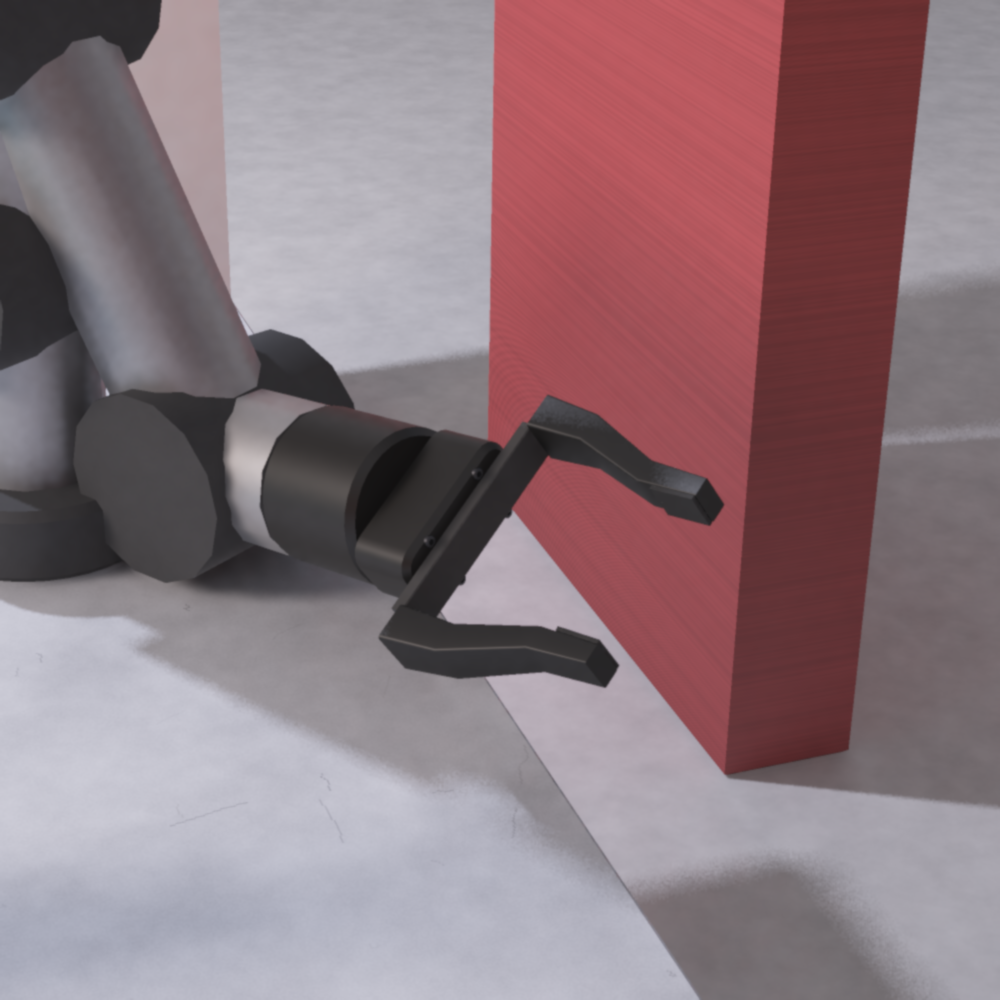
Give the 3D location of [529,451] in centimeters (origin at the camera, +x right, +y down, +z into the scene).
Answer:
(1.2, -1.9, 83.9)

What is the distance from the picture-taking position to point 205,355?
895 millimetres

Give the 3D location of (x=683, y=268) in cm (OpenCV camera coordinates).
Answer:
(16.8, -21.2, 193.5)

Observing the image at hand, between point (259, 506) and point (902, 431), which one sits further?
point (902, 431)

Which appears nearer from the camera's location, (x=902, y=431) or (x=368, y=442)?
(x=368, y=442)

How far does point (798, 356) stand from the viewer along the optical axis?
183.1 centimetres

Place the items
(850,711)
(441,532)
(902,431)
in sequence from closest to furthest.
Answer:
1. (441,532)
2. (850,711)
3. (902,431)

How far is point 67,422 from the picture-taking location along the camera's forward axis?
3.048 feet

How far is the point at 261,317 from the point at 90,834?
230.1 centimetres

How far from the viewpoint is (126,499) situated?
916 mm

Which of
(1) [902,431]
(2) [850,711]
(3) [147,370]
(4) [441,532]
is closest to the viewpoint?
(4) [441,532]

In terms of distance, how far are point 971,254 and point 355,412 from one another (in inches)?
101.94

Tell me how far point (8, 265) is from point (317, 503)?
6.39 inches

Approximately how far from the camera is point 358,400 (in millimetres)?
2777

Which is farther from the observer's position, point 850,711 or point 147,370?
point 850,711

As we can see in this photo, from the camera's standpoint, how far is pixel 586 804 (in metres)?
1.970

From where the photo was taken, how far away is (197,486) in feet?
2.899

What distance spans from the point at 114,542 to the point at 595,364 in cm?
128.3

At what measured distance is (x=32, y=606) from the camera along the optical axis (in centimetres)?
91.5

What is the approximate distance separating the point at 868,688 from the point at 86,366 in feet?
4.514

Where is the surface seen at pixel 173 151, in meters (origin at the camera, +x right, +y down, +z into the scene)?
(-0.364, -0.388, 2.358)

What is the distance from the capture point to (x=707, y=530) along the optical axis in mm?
1967

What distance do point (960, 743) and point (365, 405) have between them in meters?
1.000
